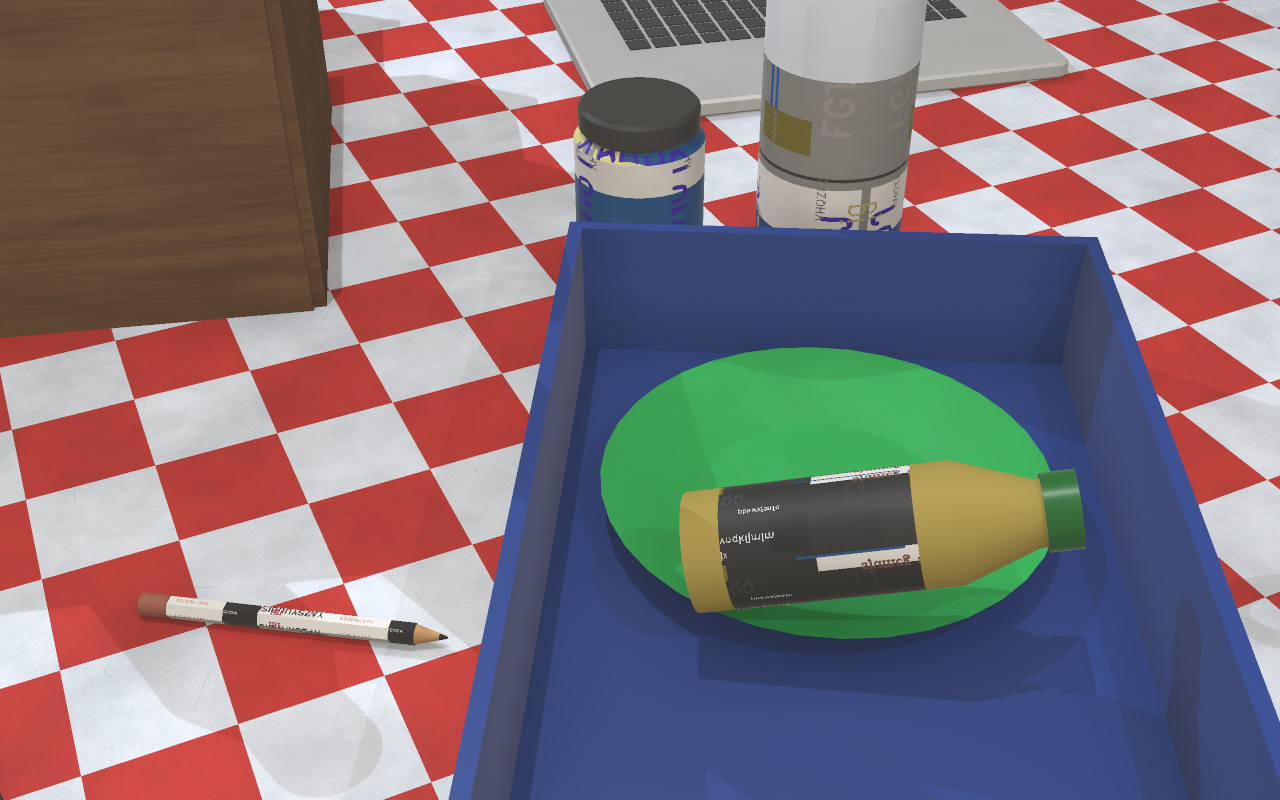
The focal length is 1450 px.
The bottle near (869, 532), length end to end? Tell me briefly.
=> 14.8 centimetres.
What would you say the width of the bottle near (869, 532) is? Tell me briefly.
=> 4.7 centimetres
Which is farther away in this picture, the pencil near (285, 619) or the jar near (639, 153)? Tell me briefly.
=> Farther: the jar
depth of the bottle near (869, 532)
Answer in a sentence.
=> It's roughly 53.4 centimetres from the lens.
